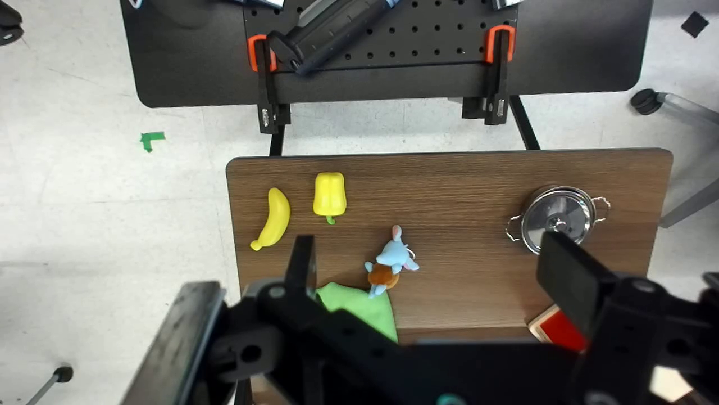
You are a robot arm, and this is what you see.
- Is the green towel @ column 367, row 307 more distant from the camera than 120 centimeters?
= no
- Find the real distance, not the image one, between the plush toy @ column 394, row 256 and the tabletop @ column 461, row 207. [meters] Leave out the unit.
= 0.120
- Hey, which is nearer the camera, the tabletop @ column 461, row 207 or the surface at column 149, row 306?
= tabletop @ column 461, row 207
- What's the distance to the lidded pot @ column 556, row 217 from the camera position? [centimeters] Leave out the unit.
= 55.9
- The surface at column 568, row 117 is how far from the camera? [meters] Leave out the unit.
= 1.198
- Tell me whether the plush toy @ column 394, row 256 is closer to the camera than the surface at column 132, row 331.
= yes
